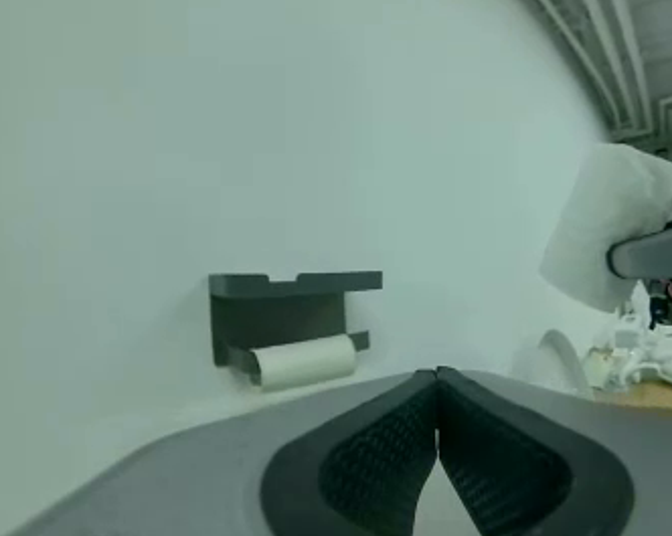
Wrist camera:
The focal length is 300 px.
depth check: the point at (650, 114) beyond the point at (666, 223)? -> yes
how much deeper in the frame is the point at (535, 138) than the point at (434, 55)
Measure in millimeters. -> 309mm
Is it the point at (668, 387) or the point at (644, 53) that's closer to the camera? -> the point at (668, 387)
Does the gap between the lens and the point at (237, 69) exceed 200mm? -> yes
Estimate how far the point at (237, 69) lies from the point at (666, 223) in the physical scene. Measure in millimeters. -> 480mm
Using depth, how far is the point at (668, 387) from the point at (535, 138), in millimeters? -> 1036mm
